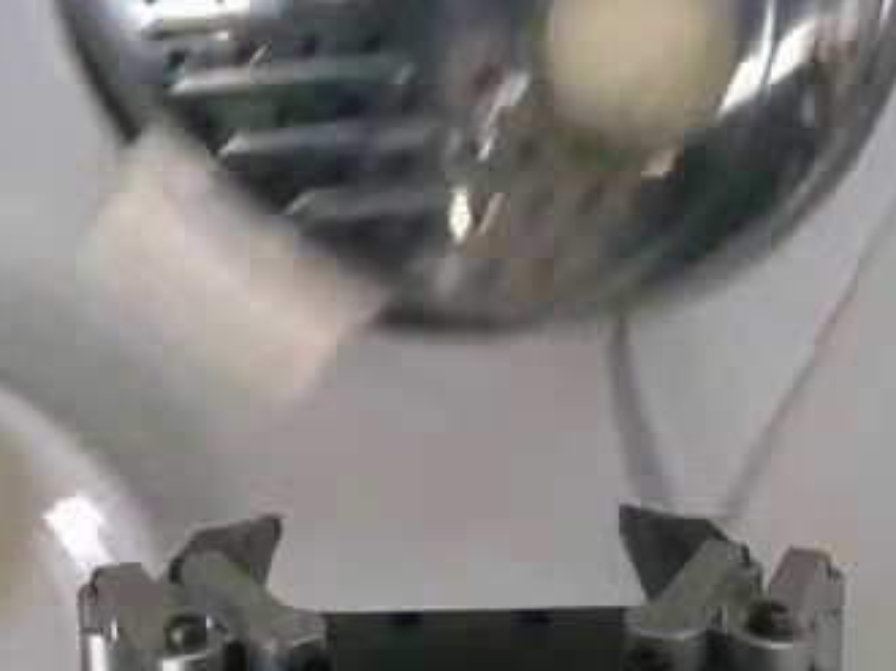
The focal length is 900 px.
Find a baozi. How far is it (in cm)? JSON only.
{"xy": [639, 25], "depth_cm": 31.4}
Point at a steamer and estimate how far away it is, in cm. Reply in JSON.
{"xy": [373, 99], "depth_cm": 32.4}
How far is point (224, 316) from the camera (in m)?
0.264
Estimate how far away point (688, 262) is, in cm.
31.1
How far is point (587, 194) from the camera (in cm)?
33.6
